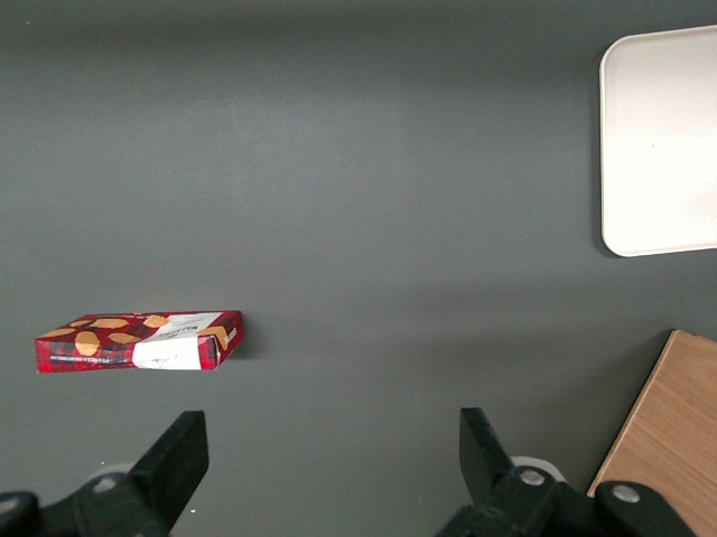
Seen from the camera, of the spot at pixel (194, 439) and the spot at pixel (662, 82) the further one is the spot at pixel (662, 82).
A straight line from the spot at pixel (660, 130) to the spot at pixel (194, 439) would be 63.0 cm long.
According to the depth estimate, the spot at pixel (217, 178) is 55.1 cm from the camera.
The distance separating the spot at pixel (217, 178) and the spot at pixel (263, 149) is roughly 7.0 cm.
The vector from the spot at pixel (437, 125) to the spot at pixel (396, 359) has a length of 30.8 cm.
